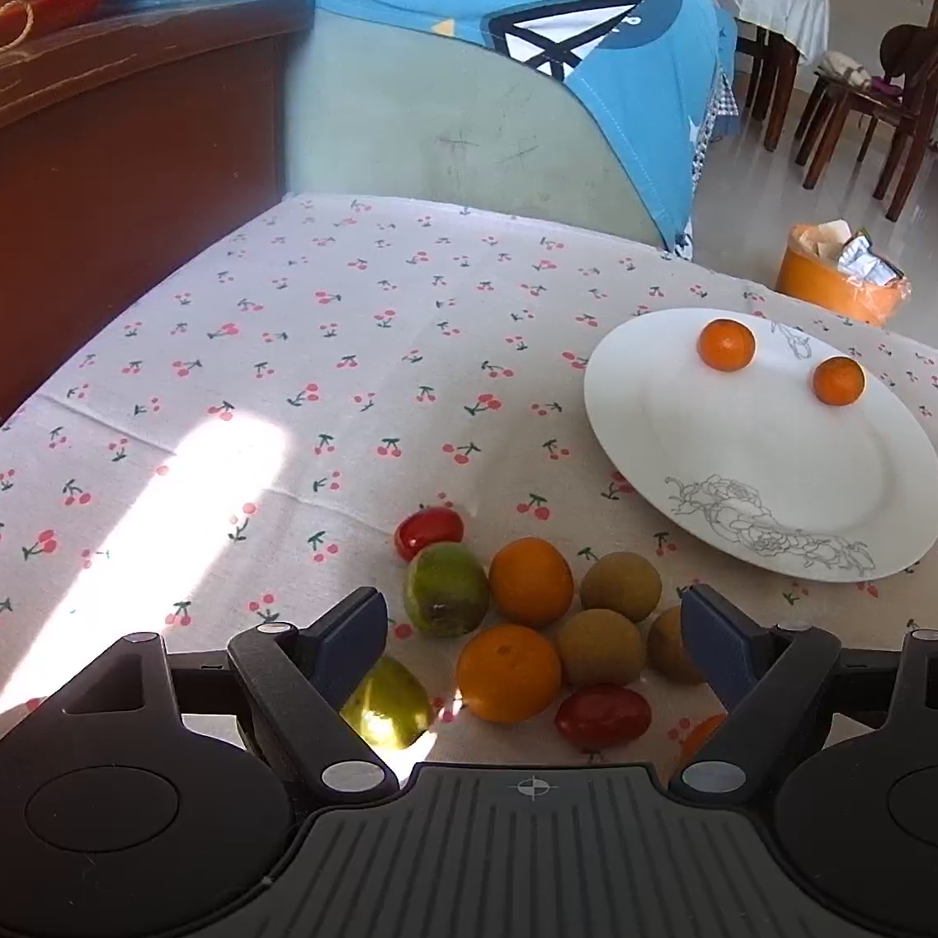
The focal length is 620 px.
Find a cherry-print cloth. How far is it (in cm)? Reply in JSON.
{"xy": [220, 468], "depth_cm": 24.2}
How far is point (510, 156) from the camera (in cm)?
41.5
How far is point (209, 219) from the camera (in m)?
0.37
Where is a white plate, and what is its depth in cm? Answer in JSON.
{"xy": [803, 487], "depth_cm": 28.3}
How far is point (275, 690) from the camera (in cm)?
7.8
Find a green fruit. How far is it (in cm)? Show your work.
Pixel: (445, 594)
Edge pixels: (446, 542), (446, 637)
Span in the image = 637 − 542 = 95 px
Physical span ≈ 3.2 cm
Depth = focal length × physical span / span in the image = 620 × 3.2 / 95 = 20.9 cm
